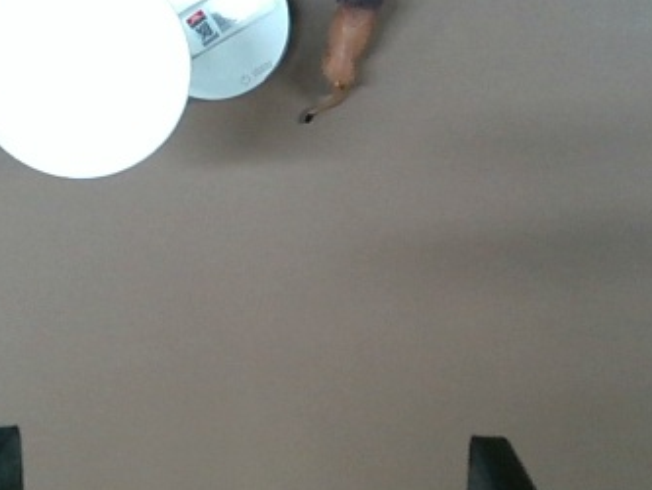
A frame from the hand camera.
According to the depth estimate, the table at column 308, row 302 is 25.4 in from the camera.
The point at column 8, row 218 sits 24.6 in from the camera.
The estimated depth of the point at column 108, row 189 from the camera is 24.4 in.
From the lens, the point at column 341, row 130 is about 24.0 in away.
